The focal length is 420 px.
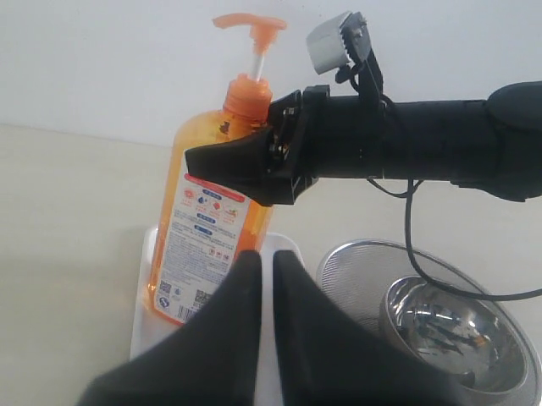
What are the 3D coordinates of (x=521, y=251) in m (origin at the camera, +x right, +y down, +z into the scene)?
(0.433, 0.117, 0.723)

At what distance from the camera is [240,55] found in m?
0.63

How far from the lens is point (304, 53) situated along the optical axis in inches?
25.67

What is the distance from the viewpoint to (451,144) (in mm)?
251

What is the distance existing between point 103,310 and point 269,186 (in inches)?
9.26

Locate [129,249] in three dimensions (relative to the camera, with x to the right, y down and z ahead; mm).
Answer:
(-158, 75, 477)

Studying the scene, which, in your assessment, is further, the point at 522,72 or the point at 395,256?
the point at 522,72

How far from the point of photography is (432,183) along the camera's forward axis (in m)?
0.87

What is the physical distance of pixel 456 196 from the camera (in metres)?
0.84

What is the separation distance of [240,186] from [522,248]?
2.141 ft

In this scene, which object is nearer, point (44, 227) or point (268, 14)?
point (44, 227)

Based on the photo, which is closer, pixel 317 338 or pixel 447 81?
pixel 317 338

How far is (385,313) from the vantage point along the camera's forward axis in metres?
0.42

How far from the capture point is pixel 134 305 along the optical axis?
1.356 feet

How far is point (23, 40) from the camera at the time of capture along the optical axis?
562mm

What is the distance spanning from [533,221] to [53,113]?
89.4 cm

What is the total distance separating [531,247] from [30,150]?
32.49 inches
